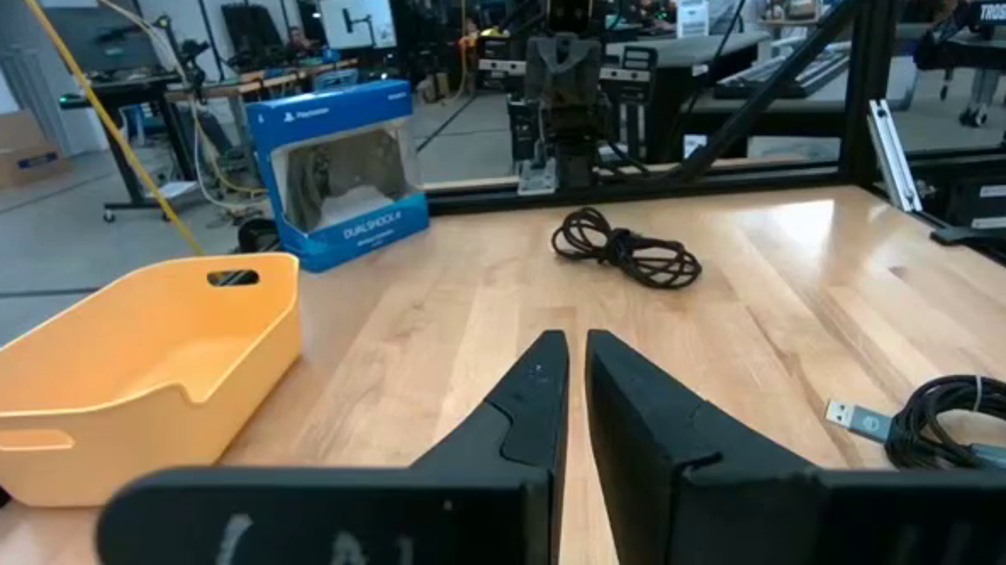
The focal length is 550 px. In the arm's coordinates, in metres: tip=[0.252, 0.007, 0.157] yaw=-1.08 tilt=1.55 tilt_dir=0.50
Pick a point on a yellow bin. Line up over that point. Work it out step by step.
Yellow bin: at (109, 384)
Spot straight below the gripper: below the image
Gap right in the image ≈ -0.332 m
Gap up in the image ≈ 0.242 m
Image right, in the arm's axes = (cos(yaw), sin(yaw)) = (cos(-1.08), sin(-1.08)) = (0.471, -0.882)
Image up, in the arm's axes = (-sin(yaw), cos(yaw)) = (0.882, 0.471)
Move = gap right × image right + gap up × image up = -0.332 × (0.471, -0.882) + 0.242 × (0.882, 0.471) = (0.057, 0.407) m
Target = tip + move = (0.252, 0.007) + (0.057, 0.407) = (0.309, 0.414) m
Distance to move = √(0.057² + 0.407²) = 0.411 m
Lined up already (within 0.02 m)? 0.411 ≥ 0.02, so no
